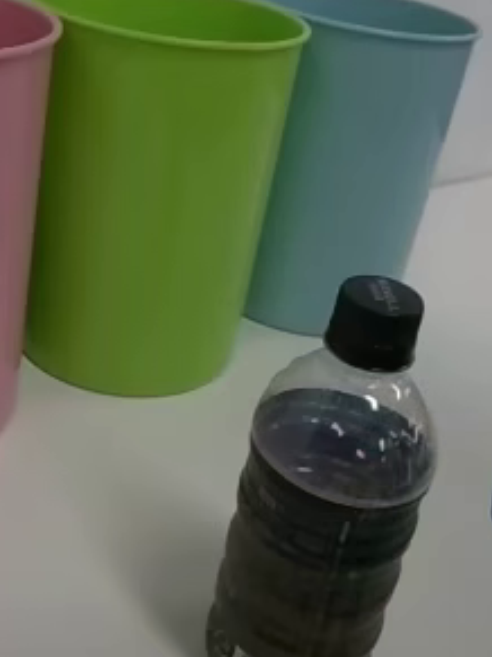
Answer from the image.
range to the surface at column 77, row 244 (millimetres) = 495
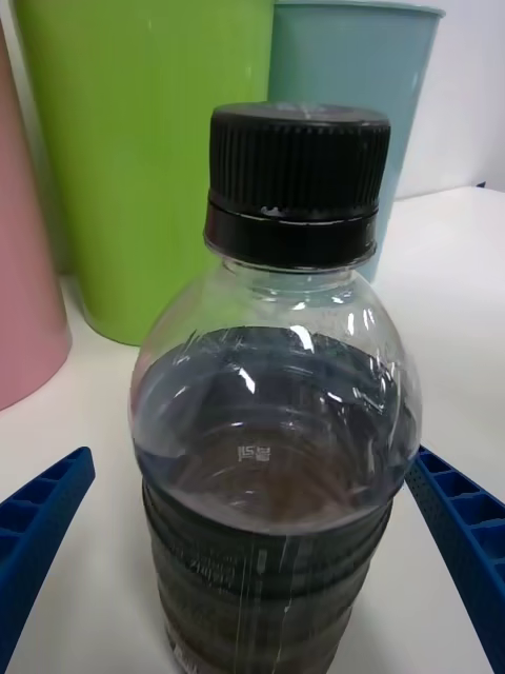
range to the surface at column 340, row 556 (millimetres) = 88
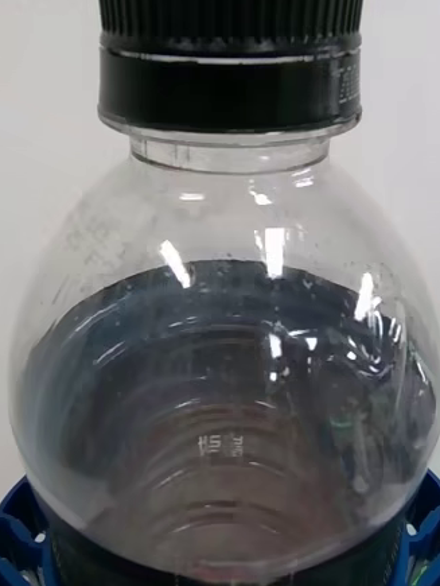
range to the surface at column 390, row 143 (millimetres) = 345
